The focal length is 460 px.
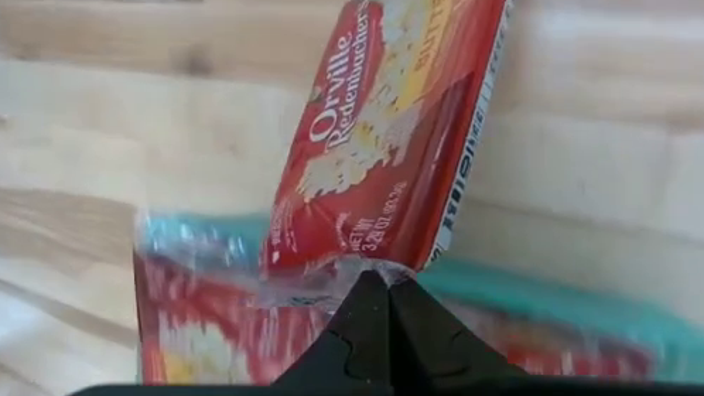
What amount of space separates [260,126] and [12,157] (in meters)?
0.229

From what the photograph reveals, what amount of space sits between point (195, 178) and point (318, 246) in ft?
0.567

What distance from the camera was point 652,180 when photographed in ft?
0.670

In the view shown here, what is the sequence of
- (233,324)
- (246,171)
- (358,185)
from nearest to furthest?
(358,185)
(233,324)
(246,171)

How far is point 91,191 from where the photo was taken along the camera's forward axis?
31.5 centimetres

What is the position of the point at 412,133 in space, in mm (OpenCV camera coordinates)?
(16, -17, 123)

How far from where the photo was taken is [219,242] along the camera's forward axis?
7.44 inches

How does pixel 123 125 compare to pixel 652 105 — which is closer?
pixel 652 105

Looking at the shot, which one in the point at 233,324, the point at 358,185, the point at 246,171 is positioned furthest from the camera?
the point at 246,171

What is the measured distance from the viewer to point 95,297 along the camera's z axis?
32.6 centimetres

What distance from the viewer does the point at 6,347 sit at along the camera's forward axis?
36.9 cm

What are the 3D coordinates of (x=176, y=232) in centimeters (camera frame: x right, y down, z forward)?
(-7.8, 1.5, 19.8)

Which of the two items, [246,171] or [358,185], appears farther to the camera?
[246,171]

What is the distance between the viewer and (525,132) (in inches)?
8.63

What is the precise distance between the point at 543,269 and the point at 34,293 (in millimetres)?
370

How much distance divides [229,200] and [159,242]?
75mm

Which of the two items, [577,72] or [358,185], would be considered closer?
[358,185]

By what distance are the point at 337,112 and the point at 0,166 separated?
34.0 cm

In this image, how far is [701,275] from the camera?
20.2cm

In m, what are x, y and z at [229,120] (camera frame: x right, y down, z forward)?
(-0.070, -0.044, 0.261)

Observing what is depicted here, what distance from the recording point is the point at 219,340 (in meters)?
0.183

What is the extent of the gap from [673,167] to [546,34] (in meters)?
0.079

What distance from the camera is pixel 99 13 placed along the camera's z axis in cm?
29.3
